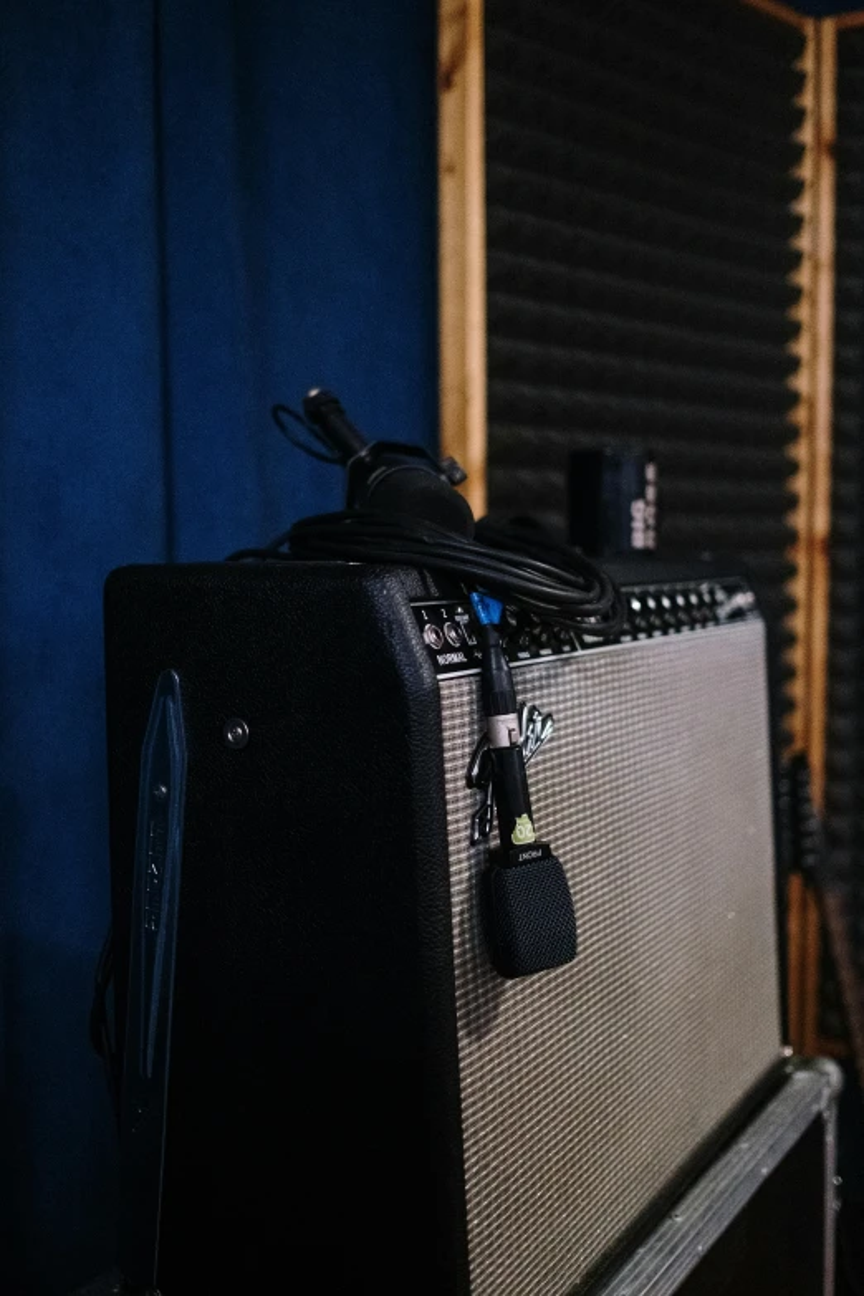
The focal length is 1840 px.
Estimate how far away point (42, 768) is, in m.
1.550
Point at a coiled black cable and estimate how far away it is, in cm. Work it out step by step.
Location: (465, 560)
Opposite edges: (234, 553), (621, 600)
Apparent span = √((621 - 234)² + (600 - 553)²) = 390 px
Actual span ≈ 27.4 cm
Distance = focal length × actual span / apparent span = 1840 × 27.4 / 390 = 129.3 cm
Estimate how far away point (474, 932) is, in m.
1.217
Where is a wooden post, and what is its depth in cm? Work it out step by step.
Location: (815, 492)
Opposite edges: (806, 1046), (823, 20)
Apparent span = √((823 - 806)² + (1046 - 20)²) = 1026 px
Actual span ≈ 133.1 cm
Distance = focal length × actual span / apparent span = 1840 × 133.1 / 1026 = 238.7 cm
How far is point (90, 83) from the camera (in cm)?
155.6
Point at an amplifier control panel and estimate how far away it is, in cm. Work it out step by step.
Location: (560, 641)
Opposite edges: (424, 641), (755, 601)
Apparent span = √((755 - 424)² + (641 - 601)²) = 333 px
Actual span ≈ 26.0 cm
Distance = focal length × actual span / apparent span = 1840 × 26.0 / 333 = 143.7 cm
